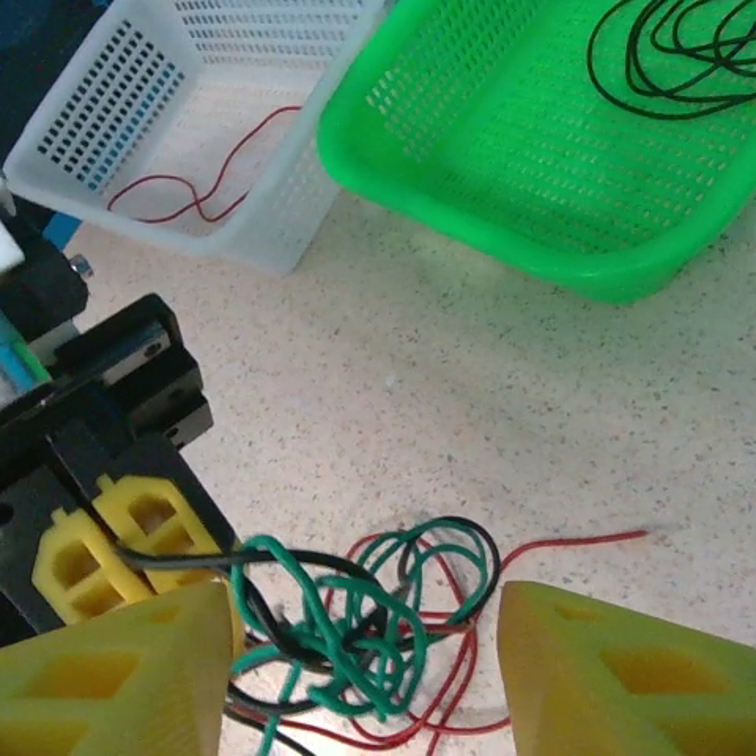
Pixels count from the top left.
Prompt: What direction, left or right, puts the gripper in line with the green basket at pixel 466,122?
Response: right

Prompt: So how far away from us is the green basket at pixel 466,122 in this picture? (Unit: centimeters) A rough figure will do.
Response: 47

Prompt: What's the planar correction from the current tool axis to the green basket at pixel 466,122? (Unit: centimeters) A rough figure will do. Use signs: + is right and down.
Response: [8, -4]

